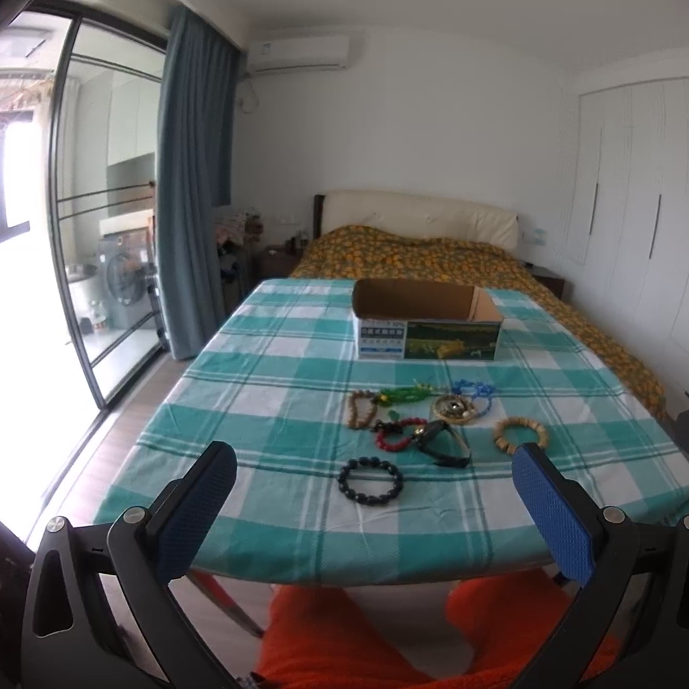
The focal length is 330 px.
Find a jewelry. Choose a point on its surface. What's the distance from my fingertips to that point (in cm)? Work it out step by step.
Where the fingertips would meet: at (372, 436), depth ≈ 13.1 cm
Jewelry: at (374, 462), depth ≈ 38.2 cm
Forward = object depth − fingertip depth = 38.2 − 13.1 = 25.1 cm
Right of the fingertips ≈ 0.2 cm
Down from the fingertips ≈ 10.1 cm
Distance = √(forward² + right² + down²) = √(25.1² + 0.2² + 10.1²) = 27.1 cm
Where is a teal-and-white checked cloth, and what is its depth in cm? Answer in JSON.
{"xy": [268, 386], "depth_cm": 51.4}
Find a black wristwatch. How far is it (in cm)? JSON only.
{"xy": [424, 436], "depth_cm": 40.4}
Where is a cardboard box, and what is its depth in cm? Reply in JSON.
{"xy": [469, 326], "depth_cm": 58.3}
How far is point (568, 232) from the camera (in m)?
2.668
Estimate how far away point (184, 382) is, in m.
0.500
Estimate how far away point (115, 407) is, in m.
1.454
